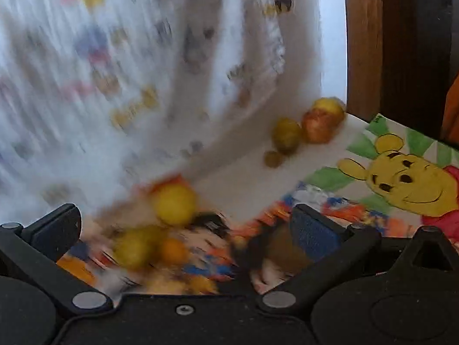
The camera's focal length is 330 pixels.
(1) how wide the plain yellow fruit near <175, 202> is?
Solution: About 5.9 cm across.
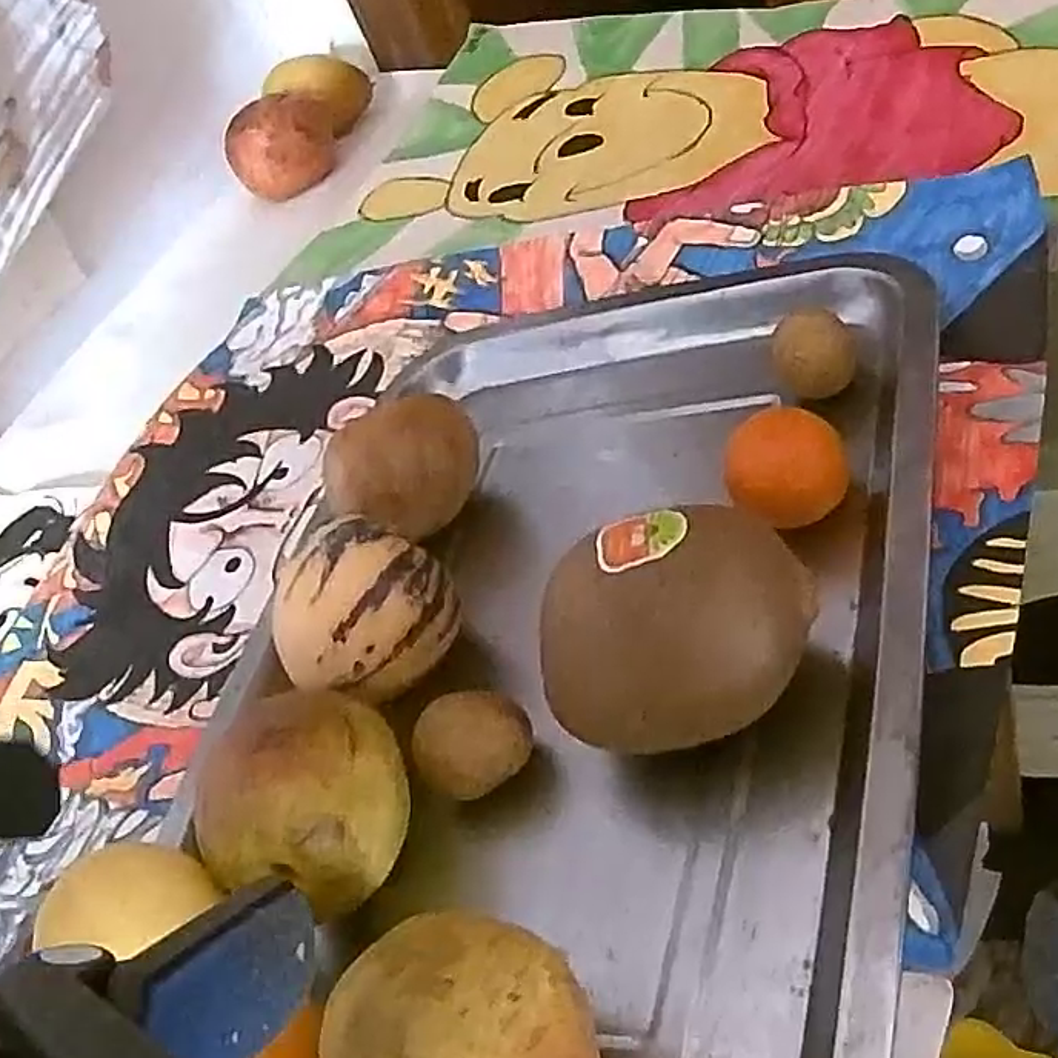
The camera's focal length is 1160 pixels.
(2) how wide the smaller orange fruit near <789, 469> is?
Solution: About 3.2 cm across.
